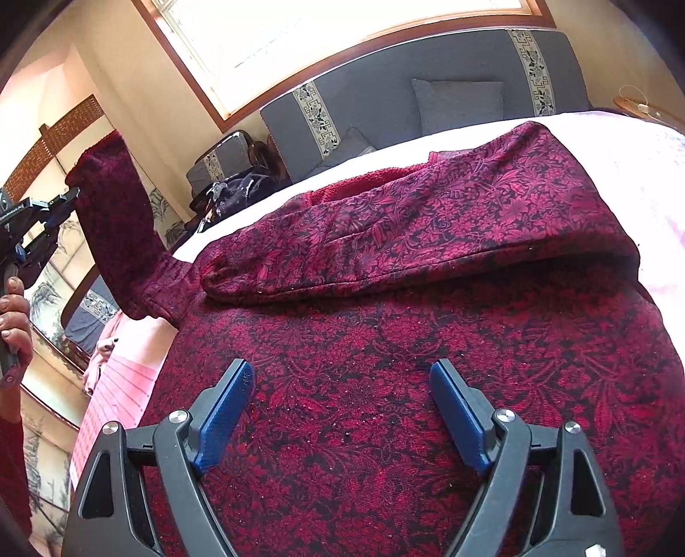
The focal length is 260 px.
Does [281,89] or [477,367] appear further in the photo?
[281,89]

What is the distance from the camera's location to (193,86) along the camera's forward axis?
105.0cm

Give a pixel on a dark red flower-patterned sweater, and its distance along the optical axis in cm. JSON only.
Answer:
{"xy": [385, 343], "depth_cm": 13.7}

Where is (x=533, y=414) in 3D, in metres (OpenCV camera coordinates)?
(0.077, 0.050, 0.076)

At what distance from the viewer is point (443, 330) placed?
0.417 feet

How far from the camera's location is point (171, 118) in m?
1.21

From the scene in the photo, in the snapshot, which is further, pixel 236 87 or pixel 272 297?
pixel 236 87

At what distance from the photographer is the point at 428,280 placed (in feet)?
0.48

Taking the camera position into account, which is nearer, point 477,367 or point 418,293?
point 477,367

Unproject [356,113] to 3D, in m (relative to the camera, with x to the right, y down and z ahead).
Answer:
(0.071, -0.755, 0.950)

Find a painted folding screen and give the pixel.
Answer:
[52,266]

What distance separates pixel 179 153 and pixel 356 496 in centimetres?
202.2

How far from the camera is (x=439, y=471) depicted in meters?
0.08

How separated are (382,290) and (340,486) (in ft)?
0.38

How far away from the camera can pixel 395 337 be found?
13.7 centimetres

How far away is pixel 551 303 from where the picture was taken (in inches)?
3.98

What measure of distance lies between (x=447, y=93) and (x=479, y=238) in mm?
939

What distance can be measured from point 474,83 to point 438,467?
1.10m

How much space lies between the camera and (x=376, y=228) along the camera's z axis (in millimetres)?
199
